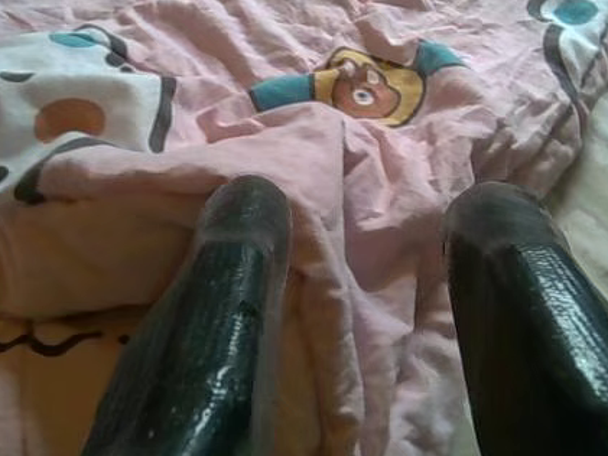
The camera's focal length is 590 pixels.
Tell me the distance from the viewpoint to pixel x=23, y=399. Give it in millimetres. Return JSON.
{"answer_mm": 199}

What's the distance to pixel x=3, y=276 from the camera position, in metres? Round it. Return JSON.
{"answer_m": 0.22}

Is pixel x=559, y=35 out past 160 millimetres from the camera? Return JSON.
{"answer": true}

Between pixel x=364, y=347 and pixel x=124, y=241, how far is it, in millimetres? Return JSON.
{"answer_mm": 87}

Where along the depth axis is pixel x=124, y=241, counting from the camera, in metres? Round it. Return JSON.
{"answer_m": 0.20}

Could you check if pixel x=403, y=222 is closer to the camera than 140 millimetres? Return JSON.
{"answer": false}

